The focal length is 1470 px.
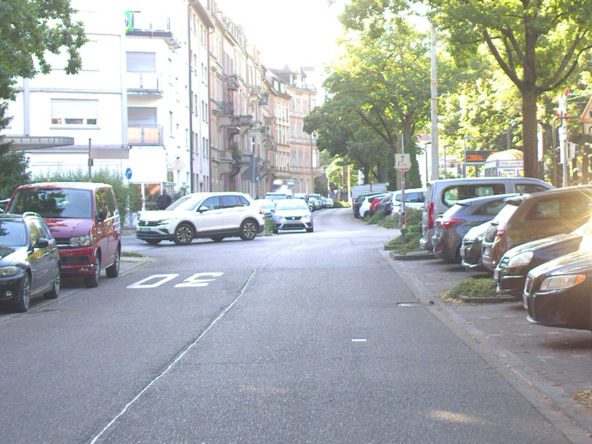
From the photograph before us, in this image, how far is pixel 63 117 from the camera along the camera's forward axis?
72875 millimetres

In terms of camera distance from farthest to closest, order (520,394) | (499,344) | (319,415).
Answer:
1. (499,344)
2. (520,394)
3. (319,415)

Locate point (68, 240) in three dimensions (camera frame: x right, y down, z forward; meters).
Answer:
(-3.85, 0.31, 25.00)

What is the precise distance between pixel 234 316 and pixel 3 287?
12.3 ft

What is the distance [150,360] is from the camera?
14154 mm

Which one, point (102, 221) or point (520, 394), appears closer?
point (520, 394)

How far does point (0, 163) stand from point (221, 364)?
4207 cm

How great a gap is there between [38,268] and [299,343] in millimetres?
7606

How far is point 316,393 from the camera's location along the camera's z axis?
1122 cm

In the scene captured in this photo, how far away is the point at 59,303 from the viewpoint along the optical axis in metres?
23.6

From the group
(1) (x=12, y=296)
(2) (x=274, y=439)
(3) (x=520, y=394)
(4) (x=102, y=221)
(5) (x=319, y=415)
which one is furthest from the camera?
(4) (x=102, y=221)

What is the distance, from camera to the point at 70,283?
2488cm

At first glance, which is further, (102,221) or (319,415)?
(102,221)

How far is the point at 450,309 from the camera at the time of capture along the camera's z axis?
68.5 feet

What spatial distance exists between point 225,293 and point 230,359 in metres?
10.5

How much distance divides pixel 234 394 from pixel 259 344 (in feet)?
14.4

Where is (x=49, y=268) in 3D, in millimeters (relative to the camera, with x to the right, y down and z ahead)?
(-3776, 709, 22609)

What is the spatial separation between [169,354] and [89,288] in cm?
1235

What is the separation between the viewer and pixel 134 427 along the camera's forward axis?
9.55 metres

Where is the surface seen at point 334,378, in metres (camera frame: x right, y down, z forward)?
(0.32, 1.30, 12.34)

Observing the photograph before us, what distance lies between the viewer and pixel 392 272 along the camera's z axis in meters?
29.7

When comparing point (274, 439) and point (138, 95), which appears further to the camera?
point (138, 95)

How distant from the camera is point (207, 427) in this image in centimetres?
955
